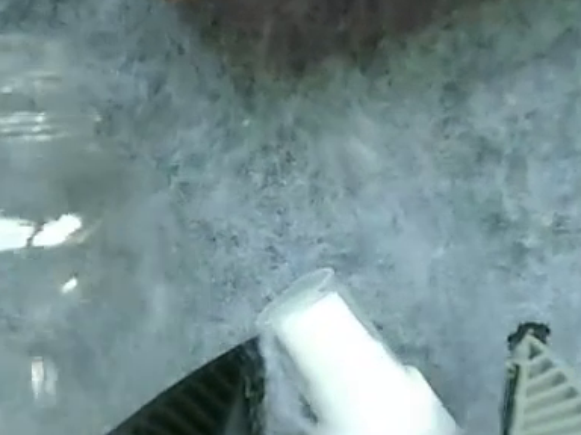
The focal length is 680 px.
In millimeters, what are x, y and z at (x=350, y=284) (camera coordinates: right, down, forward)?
(11, 13, 131)

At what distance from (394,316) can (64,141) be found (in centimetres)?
7.0

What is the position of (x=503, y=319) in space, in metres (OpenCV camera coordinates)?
(0.041, 0.020, 0.133)

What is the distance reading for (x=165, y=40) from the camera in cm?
12.3

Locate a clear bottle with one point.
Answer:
[15,262]

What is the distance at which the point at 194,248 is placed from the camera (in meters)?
0.129

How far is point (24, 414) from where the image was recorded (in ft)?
0.434

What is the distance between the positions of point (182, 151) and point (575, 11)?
0.074 metres

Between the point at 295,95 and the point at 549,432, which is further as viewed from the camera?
the point at 295,95

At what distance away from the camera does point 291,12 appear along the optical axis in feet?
0.404

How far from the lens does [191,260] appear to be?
129 mm

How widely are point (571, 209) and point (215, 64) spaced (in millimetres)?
71

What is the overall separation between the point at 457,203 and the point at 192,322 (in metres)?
0.055

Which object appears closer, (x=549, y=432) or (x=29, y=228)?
(x=549, y=432)

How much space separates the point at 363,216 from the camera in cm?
12.9

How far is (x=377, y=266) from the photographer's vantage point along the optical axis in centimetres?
13.1

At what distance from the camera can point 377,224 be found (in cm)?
12.9
